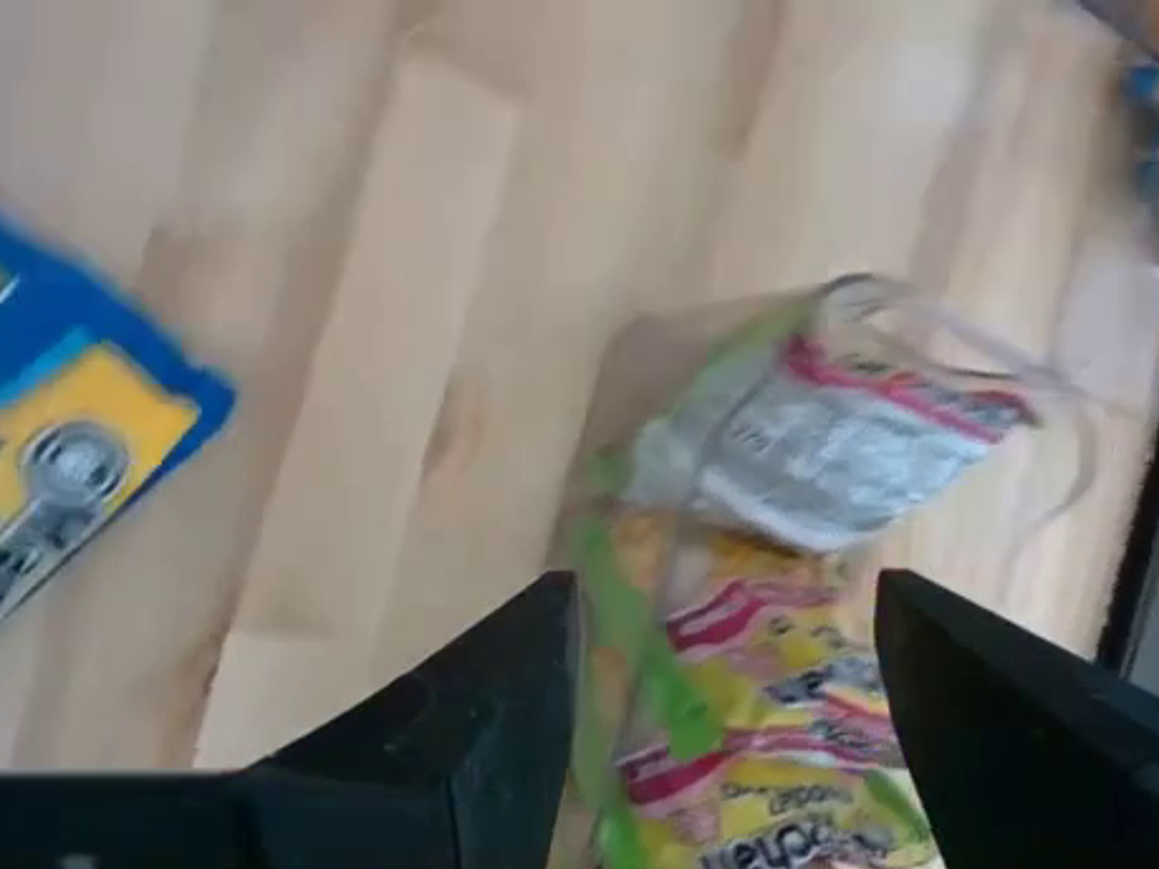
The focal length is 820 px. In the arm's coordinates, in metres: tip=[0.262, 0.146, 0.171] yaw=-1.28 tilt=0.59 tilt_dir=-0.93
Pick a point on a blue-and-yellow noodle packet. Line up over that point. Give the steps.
Blue-and-yellow noodle packet: pixel (41, 405)
Spot straight below the gripper: (381, 433)
Offset right in the picture ≈ -0.088 m
Offset up in the picture ≈ 0.015 m
Picture right, in the arm's axes = (cos(yaw), sin(yaw)) = (cos(-1.28), sin(-1.28)) = (0.287, -0.958)
Picture up, in the arm's axes = (-sin(yaw), cos(yaw)) = (0.958, 0.287)
Move = offset right * picture right + offset up * picture up = -0.088 * (0.287, -0.958) + 0.015 * (0.958, 0.287) = (-0.011, 0.089) m
New position = tip + move = (0.262, 0.146) + (-0.011, 0.089) = (0.251, 0.235) m
Distance to move = sqrt((-0.011)^2 + 0.089^2) = 0.090 m
Lined up to begin with (within 0.02 m)? 0.090 >= 0.02, so no
